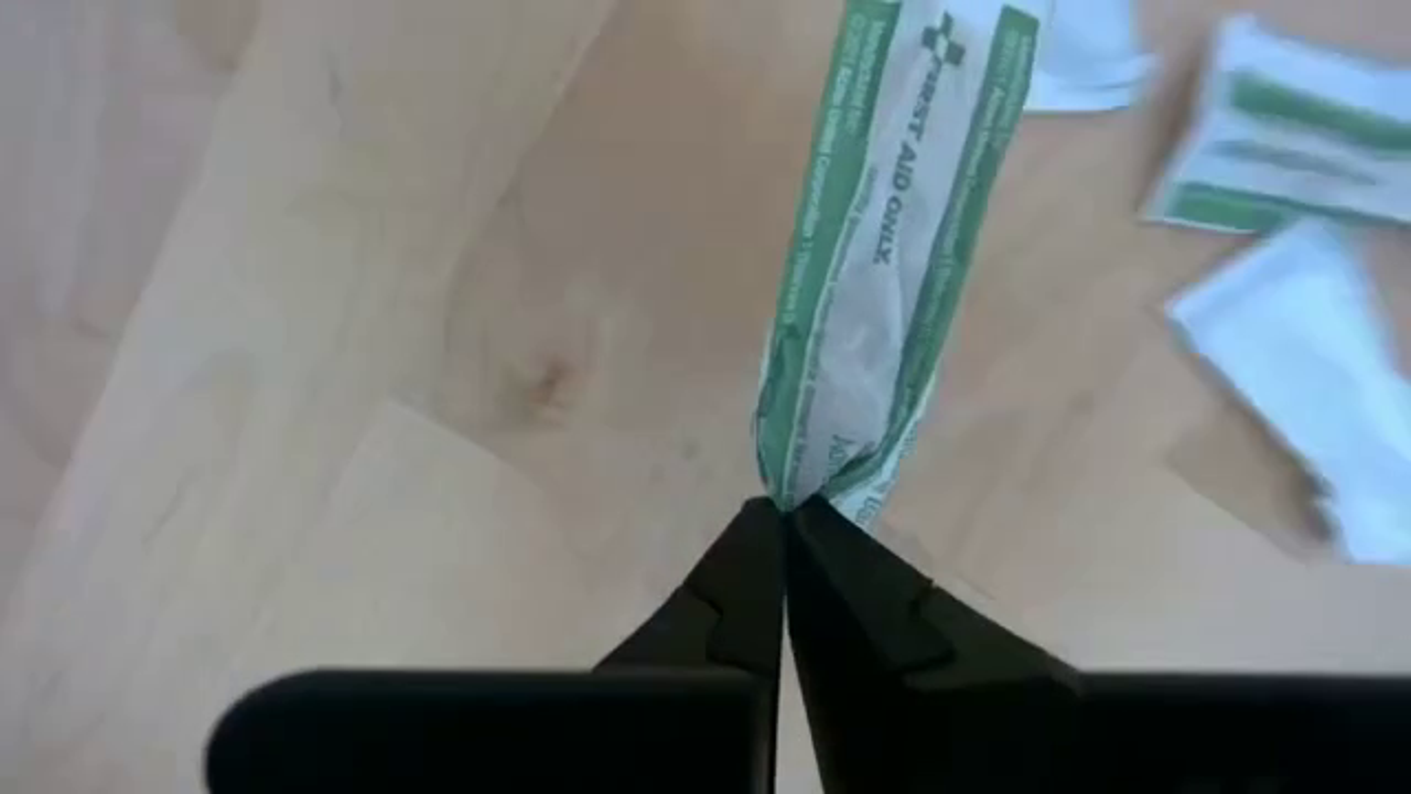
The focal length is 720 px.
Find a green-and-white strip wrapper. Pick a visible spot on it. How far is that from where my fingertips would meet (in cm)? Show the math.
Where the fingertips would meet: pixel (777, 523), depth ≈ 10.9 cm
Green-and-white strip wrapper: pixel (933, 56), depth ≈ 9.8 cm
Forward = object depth - fingertip depth = 9.8 - 10.9 = -1.1 cm
Right of the fingertips ≈ 2.1 cm
Down from the fingertips ≈ -6.6 cm
Total distance = √(forward² + right² + down²) = √((-1.1)² + 2.1² + (-6.6)²) = 7.0 cm
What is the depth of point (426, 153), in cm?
12.4
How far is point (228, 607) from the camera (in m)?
0.159
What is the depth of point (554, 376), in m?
0.140
